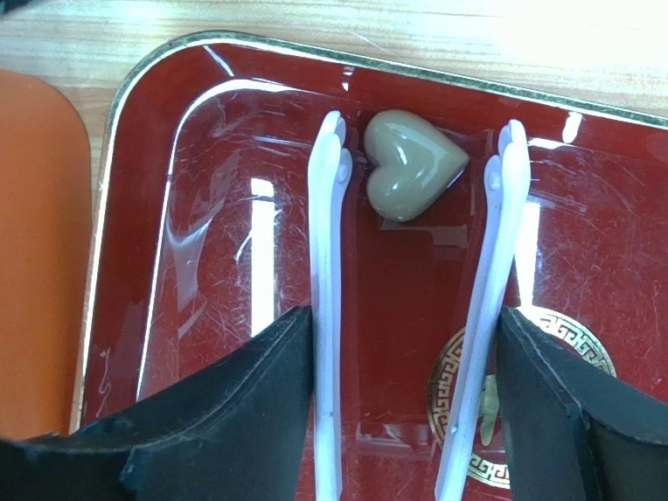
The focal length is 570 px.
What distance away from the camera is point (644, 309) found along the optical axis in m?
0.150

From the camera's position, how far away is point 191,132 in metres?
0.164

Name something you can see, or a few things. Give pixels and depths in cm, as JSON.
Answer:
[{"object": "red tray", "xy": [621, 261], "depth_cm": 15.0}]

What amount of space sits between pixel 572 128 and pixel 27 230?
0.141m

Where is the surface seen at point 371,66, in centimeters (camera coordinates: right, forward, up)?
(1.1, 15.5, 5.0)

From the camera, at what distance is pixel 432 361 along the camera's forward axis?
0.526ft

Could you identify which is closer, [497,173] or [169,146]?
[497,173]

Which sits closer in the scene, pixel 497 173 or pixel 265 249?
pixel 497 173

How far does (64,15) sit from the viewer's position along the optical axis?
167 mm

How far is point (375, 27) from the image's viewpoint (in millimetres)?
155

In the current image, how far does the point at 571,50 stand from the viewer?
14.7 centimetres

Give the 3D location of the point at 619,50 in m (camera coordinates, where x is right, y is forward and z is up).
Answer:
(0.078, 0.145, 0.055)

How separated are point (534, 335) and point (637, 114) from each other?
7.6cm

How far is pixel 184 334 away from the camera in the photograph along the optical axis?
0.171 metres

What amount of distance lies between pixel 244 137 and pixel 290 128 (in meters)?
0.013

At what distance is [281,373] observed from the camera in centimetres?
11.1

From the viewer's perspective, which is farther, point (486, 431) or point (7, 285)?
point (486, 431)

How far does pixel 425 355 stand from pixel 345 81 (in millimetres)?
80
